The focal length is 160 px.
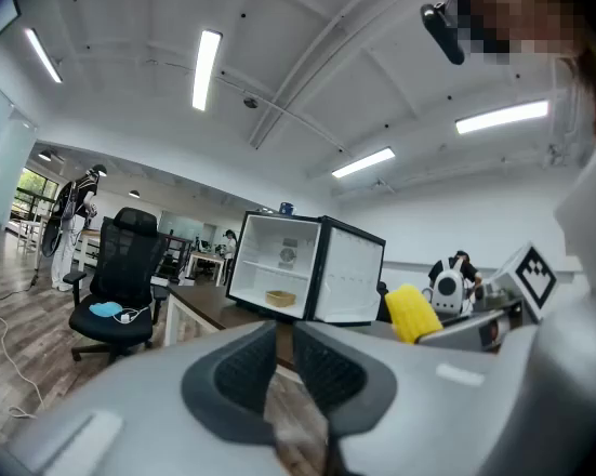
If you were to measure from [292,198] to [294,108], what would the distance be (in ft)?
6.823

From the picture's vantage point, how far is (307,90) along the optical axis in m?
1.880

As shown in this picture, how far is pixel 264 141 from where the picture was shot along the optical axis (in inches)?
124.73

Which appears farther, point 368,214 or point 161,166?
point 368,214

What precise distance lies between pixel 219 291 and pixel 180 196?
14.216ft

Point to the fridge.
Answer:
[277, 266]

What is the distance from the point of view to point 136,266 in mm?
870

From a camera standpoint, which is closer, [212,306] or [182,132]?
[212,306]

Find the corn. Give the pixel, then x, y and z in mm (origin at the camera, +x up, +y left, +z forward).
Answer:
(410, 312), at (-80, -125, 153)

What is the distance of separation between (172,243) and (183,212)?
1.528 metres

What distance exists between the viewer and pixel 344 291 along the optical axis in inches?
27.09

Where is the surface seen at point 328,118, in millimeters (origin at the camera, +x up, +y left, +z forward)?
(2008, -542, 2393)

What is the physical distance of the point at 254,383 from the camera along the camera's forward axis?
2.74 inches

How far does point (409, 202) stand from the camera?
312.5 centimetres

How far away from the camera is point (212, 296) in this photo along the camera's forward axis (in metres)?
0.763

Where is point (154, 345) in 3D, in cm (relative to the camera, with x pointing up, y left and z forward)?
(-94.8, 123.1, 94.4)

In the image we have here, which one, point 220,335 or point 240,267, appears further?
point 240,267

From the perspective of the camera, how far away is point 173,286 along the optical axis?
0.722m

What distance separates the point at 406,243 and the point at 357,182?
1.781 meters
